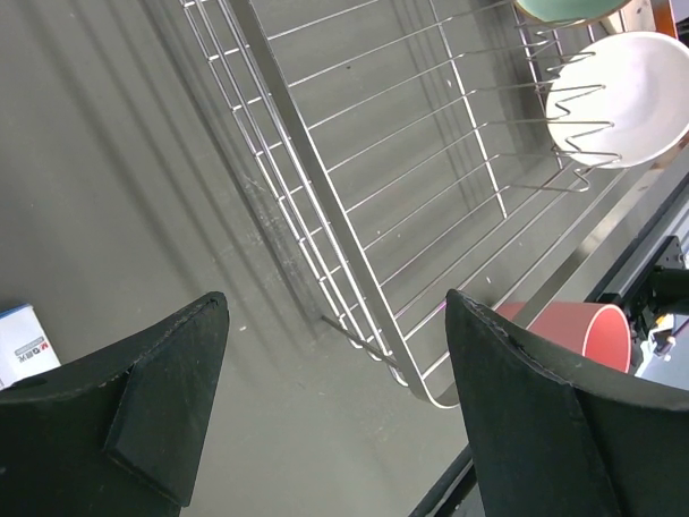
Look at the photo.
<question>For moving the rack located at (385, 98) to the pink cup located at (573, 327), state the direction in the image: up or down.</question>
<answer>Down.</answer>
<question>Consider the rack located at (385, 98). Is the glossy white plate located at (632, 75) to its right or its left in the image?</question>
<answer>Right.</answer>
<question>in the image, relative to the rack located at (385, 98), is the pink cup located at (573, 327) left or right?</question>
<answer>Right.</answer>
